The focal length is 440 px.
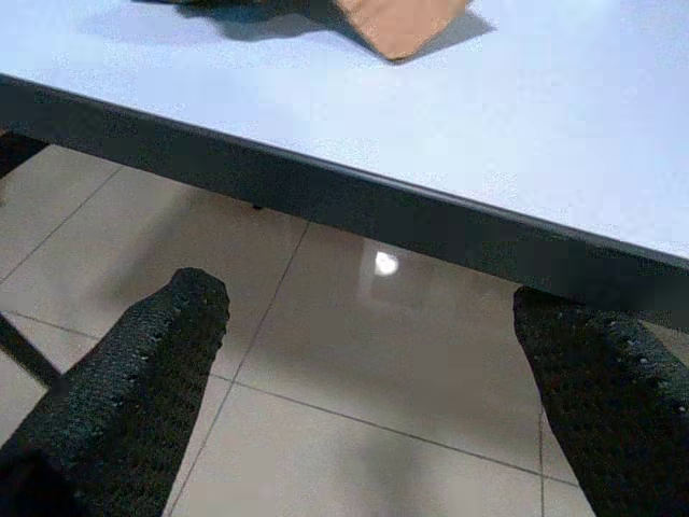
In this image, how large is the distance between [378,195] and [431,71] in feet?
0.163

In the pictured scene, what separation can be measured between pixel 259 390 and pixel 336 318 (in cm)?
20.9

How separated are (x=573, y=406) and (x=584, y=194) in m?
0.041

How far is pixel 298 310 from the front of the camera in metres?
0.902

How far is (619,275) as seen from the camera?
0.076 meters

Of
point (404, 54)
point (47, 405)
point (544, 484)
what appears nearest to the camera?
point (47, 405)

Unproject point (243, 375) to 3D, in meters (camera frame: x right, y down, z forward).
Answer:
(-0.180, 0.228, 0.806)

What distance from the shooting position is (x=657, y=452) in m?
0.060

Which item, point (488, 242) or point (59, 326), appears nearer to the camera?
point (488, 242)

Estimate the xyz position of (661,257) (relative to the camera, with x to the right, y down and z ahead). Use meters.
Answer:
(0.054, 0.001, 0.071)

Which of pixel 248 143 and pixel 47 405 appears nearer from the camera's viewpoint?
pixel 47 405

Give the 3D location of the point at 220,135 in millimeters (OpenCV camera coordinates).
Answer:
(-28, -28, 102)

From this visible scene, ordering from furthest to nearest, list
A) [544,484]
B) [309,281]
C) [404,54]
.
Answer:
[309,281], [544,484], [404,54]

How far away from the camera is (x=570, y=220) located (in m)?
0.080

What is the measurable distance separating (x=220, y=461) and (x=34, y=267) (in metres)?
0.618

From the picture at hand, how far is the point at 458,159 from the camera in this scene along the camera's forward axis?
0.098 metres

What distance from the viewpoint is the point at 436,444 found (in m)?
0.735

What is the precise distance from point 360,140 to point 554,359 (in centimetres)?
6.4

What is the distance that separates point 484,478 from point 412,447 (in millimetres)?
125

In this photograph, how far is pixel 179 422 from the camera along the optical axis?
0.243ft

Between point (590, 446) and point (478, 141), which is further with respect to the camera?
point (478, 141)

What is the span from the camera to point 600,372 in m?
0.072

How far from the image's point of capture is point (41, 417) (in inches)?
2.24
